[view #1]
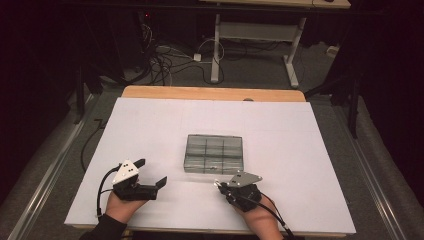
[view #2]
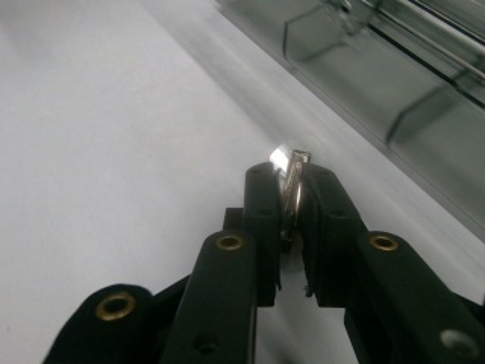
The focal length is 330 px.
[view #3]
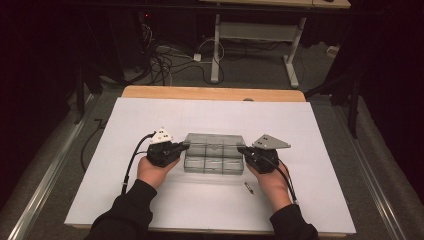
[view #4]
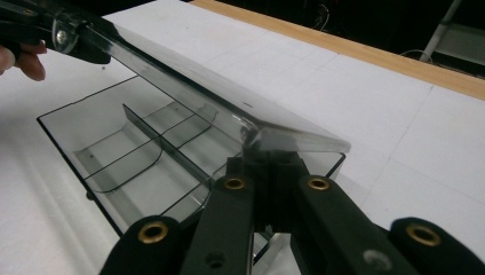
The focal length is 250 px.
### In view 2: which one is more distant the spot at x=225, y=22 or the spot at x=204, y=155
the spot at x=225, y=22

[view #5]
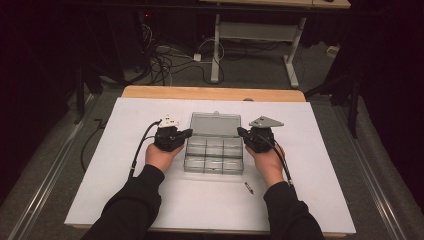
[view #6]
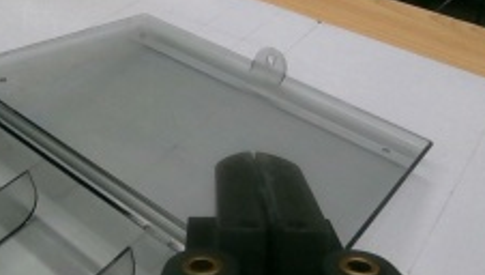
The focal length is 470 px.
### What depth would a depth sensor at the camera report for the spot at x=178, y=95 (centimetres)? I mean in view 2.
14.6cm

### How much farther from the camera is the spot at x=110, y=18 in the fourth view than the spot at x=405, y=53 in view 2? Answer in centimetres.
29.4cm

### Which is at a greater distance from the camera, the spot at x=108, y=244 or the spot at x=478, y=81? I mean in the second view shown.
the spot at x=478, y=81

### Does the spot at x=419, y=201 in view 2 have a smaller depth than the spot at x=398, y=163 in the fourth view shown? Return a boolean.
true

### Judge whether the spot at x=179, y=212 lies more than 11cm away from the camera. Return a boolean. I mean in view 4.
true

